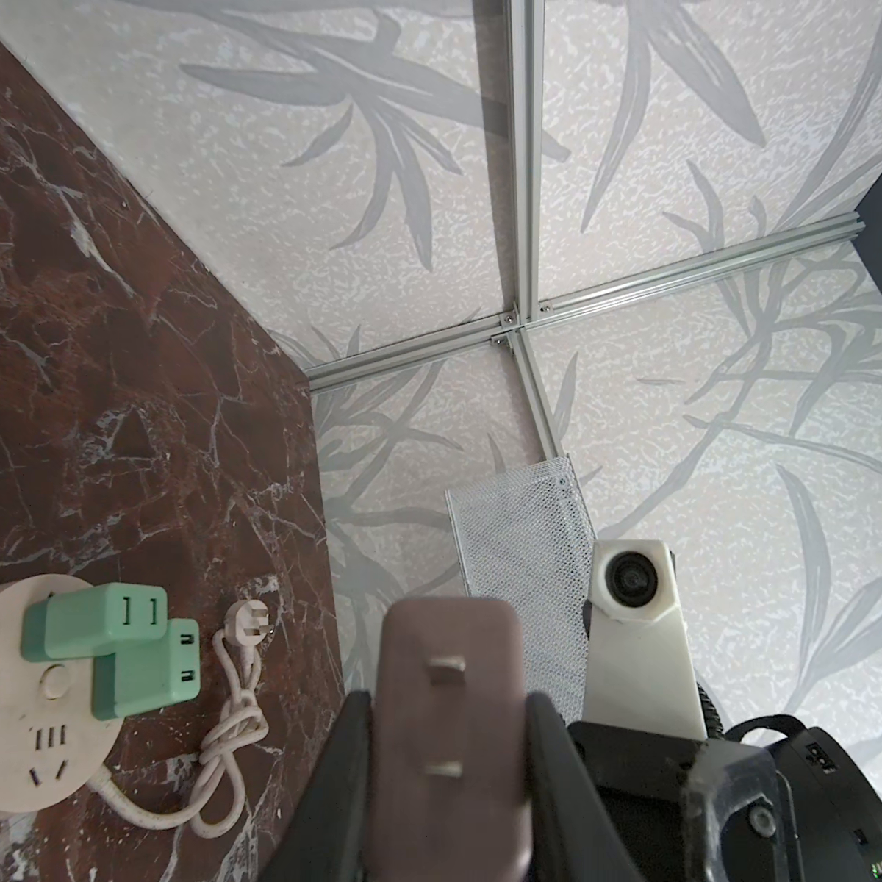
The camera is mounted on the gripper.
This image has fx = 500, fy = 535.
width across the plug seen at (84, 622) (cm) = 3
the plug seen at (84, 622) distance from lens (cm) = 23
